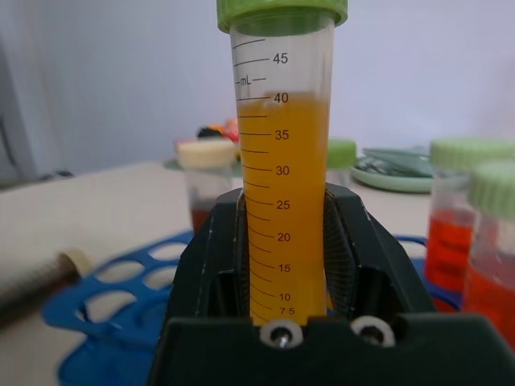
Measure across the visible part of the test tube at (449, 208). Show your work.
Actual size ~ 7.8 cm
Edge pixels: (425, 275), (476, 137)
Apparent size = sqrt((476 - 425)**2 + (275 - 137)**2) = 147 px
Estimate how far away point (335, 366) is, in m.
0.050
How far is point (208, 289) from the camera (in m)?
0.062
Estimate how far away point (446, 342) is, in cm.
5.4
